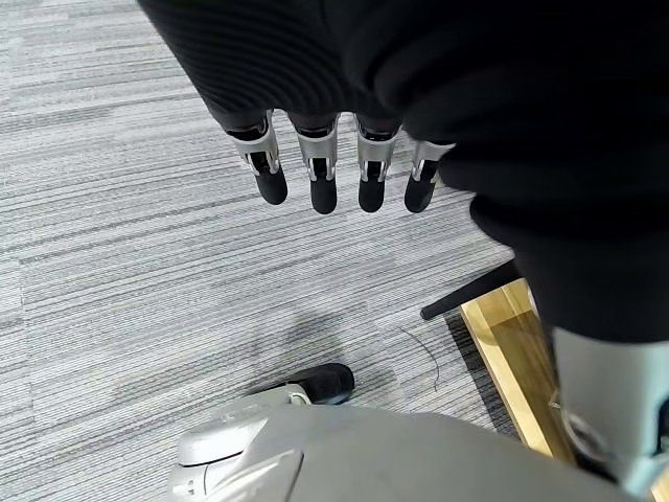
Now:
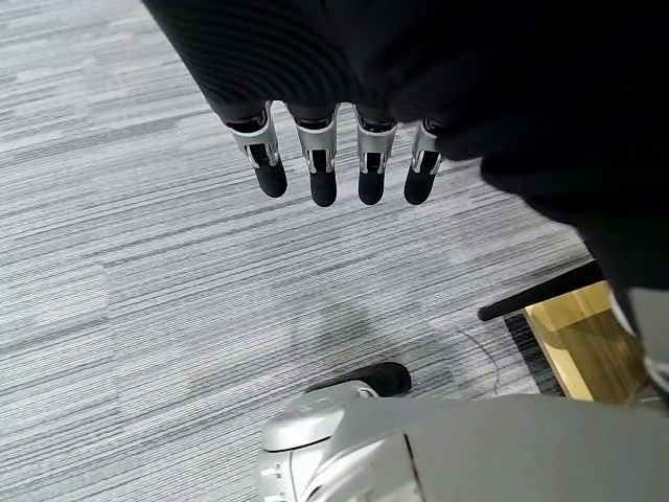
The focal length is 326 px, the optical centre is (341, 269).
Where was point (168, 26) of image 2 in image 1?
on the gripper
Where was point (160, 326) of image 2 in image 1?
[82, 329]
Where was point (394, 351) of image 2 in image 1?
[338, 352]
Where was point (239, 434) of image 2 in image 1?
[169, 443]
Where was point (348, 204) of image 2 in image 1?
[297, 203]
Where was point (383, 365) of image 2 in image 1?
[325, 366]
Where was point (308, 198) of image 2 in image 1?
[254, 195]
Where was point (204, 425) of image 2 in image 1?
[130, 434]
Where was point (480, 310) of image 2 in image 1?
[422, 309]
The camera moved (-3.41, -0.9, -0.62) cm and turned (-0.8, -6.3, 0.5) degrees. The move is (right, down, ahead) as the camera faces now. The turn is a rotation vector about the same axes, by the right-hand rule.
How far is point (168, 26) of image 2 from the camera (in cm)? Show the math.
Same point in image 1: it moves with the camera, so can't triangulate
Depth ≈ 6.7 cm
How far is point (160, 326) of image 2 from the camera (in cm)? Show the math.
Same point in image 1: (82, 329)
Lens distortion: small
Corrected for the turn = (82, 329) rotated by (0.8, 6.3, -0.5) degrees = (137, 322)
Parallax in x = 137 − 160 = -23 px
Pixels from centre = 137 − 341 = -204 px
Depth = (focal length × move right − pixels from centre × move ahead) / parallax = (326 × (-3.41) − (-204) × (-0.62)) / (-23) = (-1111.66 − 126.48) / (-23) = -1238.14 / (-23) = 53.8 cm
